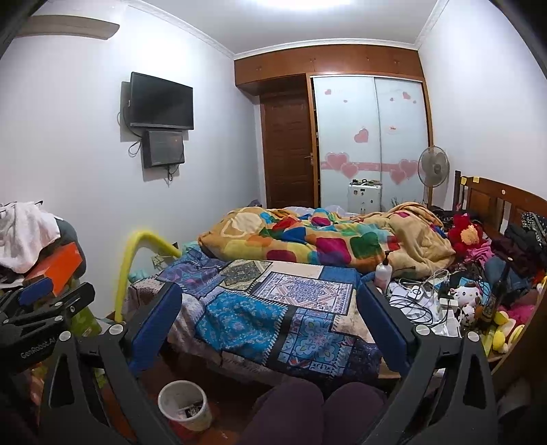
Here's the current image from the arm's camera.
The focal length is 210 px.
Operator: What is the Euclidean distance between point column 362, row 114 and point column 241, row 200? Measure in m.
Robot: 1.99
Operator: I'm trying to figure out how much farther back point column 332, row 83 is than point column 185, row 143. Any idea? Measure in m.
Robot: 0.34
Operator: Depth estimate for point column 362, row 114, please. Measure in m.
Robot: 2.13
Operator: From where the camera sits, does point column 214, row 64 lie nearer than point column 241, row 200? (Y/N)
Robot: Y
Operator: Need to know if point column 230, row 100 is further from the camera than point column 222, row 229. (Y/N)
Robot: Y
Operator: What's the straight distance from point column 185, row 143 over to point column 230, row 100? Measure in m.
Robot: 1.13
